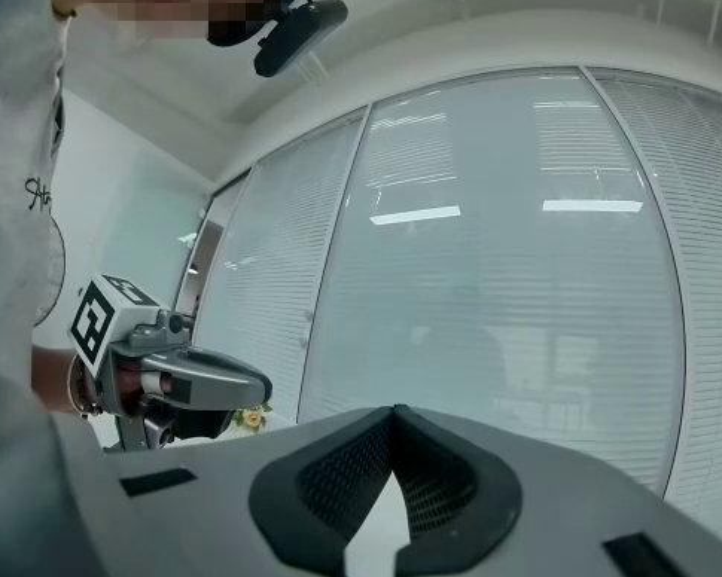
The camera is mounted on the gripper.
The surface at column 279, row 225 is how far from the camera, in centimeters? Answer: 110.7
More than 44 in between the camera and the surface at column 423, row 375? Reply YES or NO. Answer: NO.
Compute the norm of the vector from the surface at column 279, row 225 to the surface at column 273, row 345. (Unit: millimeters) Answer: 597
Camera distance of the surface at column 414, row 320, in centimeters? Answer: 59.1
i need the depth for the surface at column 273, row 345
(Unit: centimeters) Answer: 85.8
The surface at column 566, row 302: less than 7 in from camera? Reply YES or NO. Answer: NO.
